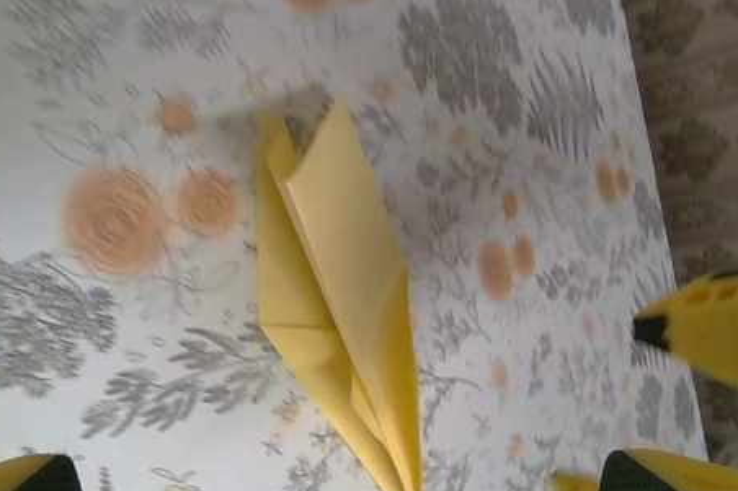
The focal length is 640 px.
How far away is the plane at [338, 289] from the hand's fingertips?
A. 3in
B. 7in
C. 4in
B.

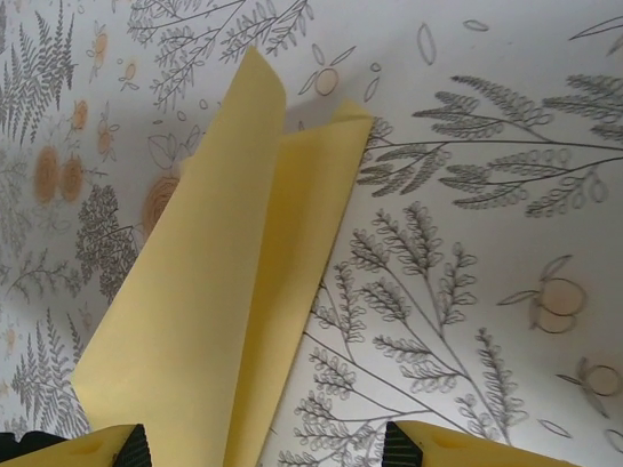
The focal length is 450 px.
How far away is the flowered cloth at [464, 263] from the hand's fingertips? In inches, please. No need to be exact.
3in

